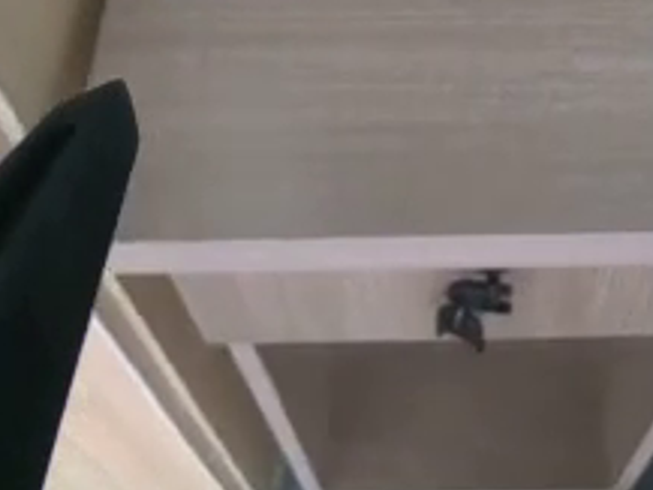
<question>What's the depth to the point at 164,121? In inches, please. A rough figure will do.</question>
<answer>The camera is 17 in from the point at 164,121.</answer>
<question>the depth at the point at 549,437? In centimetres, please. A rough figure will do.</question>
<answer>95 cm from the camera.</answer>
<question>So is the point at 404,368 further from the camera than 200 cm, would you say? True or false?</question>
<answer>false</answer>
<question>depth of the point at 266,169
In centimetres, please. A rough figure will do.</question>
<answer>Estimated at 42 cm.</answer>
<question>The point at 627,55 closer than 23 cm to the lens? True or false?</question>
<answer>false</answer>
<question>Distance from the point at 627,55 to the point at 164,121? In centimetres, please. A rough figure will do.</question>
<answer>They're about 20 cm apart.</answer>
